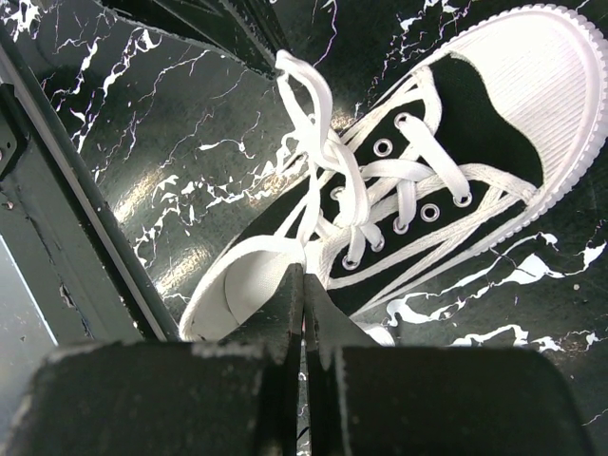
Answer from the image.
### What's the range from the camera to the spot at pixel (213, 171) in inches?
The camera is 11.2 inches from the spot at pixel (213, 171).

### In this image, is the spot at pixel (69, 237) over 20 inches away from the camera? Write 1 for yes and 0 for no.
0

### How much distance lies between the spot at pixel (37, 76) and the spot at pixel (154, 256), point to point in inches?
I get 8.7 inches.

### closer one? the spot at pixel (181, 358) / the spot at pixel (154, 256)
That's the spot at pixel (181, 358).

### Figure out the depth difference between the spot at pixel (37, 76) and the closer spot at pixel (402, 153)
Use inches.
Around 7.6 inches, I think.

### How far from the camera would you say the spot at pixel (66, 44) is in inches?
That's 13.2 inches.

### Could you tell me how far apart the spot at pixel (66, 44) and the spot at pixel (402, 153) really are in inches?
About 13.4 inches apart.

